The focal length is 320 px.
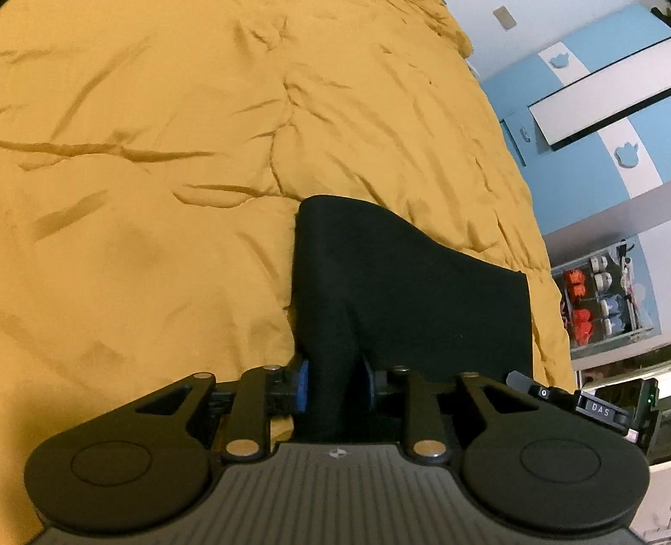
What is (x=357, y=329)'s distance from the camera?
0.151 meters

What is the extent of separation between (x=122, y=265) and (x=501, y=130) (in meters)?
0.875

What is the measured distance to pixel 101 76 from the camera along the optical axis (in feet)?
0.376

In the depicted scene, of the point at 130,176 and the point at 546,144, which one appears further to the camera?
the point at 546,144

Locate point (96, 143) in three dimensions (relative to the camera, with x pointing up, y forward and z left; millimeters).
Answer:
(62, 109, 114)

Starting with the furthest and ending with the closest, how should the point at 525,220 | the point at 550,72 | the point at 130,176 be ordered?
1. the point at 550,72
2. the point at 525,220
3. the point at 130,176

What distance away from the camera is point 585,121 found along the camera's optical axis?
111.5cm

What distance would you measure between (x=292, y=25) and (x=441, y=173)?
22.6 cm

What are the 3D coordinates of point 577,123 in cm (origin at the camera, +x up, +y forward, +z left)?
(79.1, 115.6, -126.9)

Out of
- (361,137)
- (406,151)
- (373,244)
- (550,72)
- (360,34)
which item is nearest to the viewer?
(373,244)

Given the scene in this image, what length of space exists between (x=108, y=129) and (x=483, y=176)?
0.455 m

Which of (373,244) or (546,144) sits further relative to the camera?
(546,144)

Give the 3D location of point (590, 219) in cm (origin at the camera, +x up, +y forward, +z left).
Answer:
(26.4, 114.8, -123.5)

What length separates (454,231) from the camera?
28.0 cm

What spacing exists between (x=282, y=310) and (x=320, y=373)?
3.5cm

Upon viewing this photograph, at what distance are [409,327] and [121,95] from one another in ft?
0.690

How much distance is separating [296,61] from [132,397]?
0.271m

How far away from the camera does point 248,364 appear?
12.1cm

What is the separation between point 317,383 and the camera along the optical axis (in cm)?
12.6

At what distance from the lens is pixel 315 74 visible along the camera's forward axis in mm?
238

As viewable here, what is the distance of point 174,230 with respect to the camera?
4.90 inches

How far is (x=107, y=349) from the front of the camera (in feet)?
0.292

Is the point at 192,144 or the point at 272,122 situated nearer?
the point at 192,144
